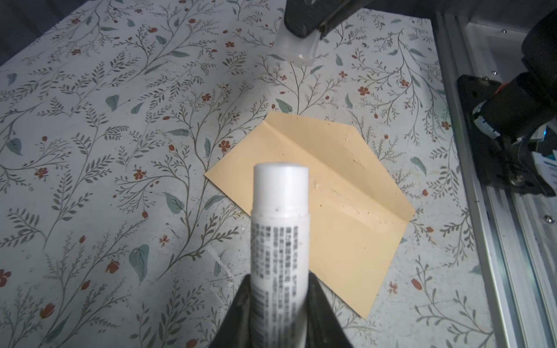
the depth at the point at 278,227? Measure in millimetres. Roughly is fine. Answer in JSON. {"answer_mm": 72}
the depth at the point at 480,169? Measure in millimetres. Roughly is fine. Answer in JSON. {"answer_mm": 259}
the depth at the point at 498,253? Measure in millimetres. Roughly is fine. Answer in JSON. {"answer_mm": 220}
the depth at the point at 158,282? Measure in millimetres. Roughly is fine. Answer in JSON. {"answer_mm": 190}
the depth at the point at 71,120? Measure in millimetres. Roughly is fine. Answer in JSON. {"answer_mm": 268}
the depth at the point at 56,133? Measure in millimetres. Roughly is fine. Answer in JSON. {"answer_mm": 258}
